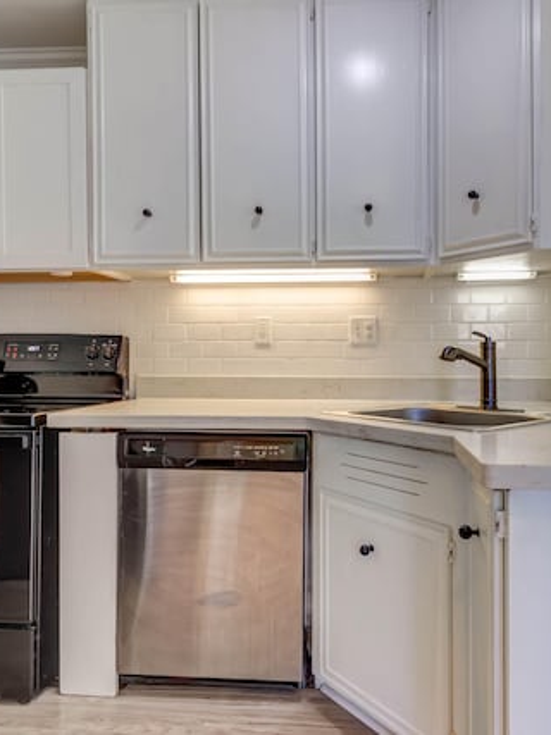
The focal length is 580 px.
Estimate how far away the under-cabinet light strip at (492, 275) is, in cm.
217.8
